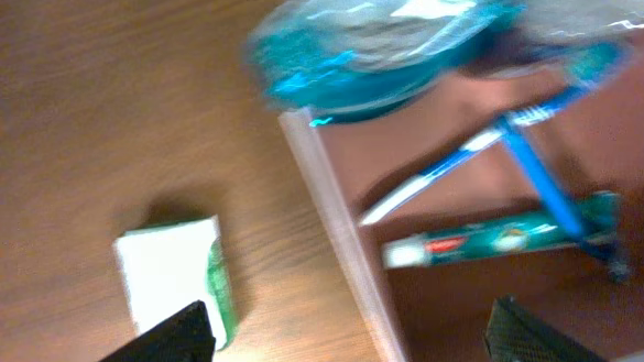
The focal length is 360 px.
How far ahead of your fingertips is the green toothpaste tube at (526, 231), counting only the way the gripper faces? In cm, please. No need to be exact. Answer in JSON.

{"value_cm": 12}

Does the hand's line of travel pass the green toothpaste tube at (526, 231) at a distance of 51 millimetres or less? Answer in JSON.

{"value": false}

